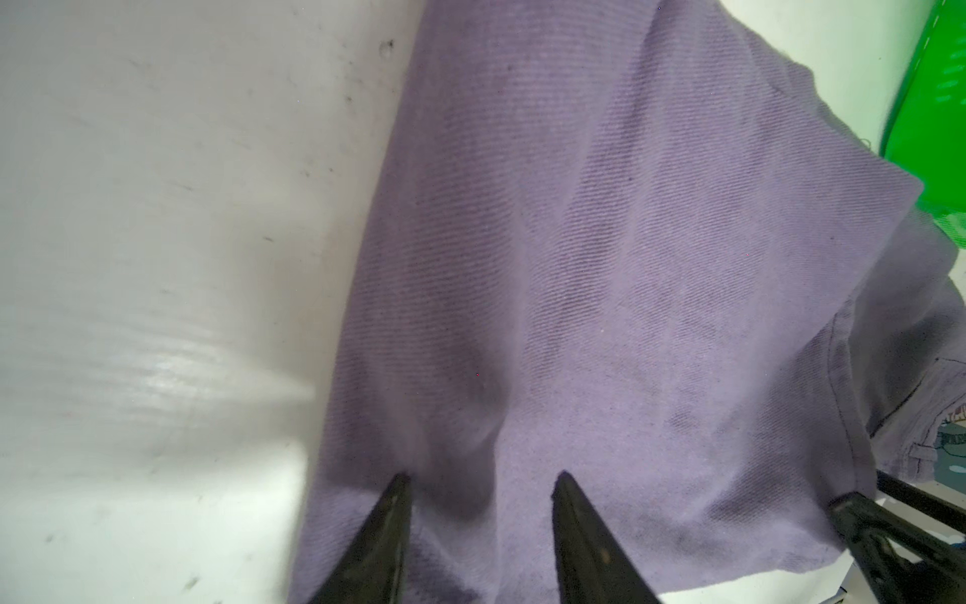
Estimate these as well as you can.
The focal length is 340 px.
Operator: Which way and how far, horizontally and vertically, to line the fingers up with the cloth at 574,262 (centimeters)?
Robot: right: 3.0 / up: 4.8
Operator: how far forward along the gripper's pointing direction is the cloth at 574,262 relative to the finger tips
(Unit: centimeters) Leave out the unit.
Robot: 3.9
